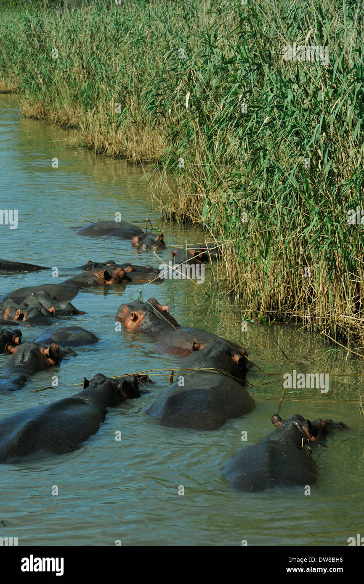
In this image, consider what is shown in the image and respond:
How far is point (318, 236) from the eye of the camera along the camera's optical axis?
227 inches

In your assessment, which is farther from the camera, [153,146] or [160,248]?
[153,146]

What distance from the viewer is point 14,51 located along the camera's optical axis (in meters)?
20.4

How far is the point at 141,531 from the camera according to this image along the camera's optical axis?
11.1 ft

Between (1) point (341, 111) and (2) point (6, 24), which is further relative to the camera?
(2) point (6, 24)

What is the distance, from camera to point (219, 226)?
7141 mm

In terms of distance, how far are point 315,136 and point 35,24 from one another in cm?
1546

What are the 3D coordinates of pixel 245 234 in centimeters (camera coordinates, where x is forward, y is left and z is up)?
(647, -54, 49)

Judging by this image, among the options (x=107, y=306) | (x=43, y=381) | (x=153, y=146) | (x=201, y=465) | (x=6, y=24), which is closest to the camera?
(x=201, y=465)

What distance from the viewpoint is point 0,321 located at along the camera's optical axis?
21.0 ft

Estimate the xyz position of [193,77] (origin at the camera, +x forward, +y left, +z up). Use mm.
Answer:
(8680, -134, 2436)

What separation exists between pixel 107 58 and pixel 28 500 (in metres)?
11.3

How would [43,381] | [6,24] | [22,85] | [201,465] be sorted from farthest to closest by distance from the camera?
[6,24]
[22,85]
[43,381]
[201,465]

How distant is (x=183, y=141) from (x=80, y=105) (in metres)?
7.85

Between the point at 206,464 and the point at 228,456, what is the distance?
0.48 feet

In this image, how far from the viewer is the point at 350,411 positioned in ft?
15.9

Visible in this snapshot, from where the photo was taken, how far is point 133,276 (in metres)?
8.05

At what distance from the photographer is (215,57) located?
767 centimetres

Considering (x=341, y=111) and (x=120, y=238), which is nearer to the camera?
(x=341, y=111)

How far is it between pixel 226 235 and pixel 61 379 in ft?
8.05

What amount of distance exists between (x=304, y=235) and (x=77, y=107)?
11294 mm

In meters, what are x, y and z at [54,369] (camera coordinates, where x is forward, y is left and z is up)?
(5.56, 0.93, -0.57)

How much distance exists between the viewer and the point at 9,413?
4695 millimetres
